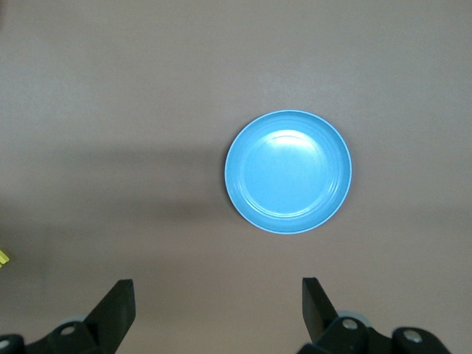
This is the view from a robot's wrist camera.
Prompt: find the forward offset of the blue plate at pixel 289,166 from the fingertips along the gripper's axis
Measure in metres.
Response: Roughly 0.303 m.

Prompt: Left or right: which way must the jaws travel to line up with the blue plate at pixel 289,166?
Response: Right.

